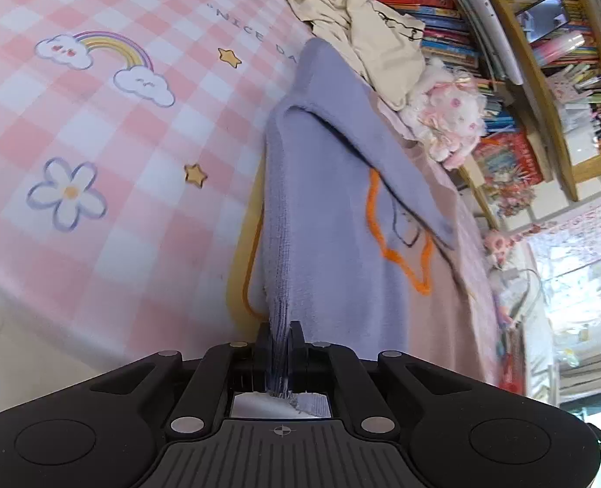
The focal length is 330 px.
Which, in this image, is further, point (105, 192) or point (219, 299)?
point (219, 299)

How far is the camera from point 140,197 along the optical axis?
0.496ft

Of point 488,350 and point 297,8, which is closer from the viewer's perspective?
point 297,8

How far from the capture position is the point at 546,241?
124.9cm

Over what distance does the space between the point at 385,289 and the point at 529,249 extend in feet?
4.860

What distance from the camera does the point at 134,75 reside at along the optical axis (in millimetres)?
170

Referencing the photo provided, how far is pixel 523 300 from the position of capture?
119.7 cm

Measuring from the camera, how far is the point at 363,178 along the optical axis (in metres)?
0.313

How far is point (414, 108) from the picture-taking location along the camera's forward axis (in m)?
0.549

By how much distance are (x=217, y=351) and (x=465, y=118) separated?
24.45 inches

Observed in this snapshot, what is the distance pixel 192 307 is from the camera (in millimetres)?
153

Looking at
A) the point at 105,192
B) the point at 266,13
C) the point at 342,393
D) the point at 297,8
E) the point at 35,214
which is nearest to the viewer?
the point at 342,393

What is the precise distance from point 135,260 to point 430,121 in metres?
0.585

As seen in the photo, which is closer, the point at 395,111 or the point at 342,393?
the point at 342,393

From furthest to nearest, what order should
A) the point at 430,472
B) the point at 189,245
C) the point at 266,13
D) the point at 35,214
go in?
the point at 266,13
the point at 189,245
the point at 35,214
the point at 430,472

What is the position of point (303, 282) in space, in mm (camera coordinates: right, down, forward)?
(2, 23, 195)

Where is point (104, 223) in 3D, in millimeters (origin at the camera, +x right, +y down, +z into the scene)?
(-92, -10, 132)

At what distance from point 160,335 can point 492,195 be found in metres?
0.933

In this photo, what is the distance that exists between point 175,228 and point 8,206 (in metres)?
0.089

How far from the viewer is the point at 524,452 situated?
4.3 centimetres

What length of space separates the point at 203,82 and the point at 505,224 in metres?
0.961

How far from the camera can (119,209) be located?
140mm

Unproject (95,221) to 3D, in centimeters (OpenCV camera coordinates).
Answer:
(-9.5, -1.1, 13.0)
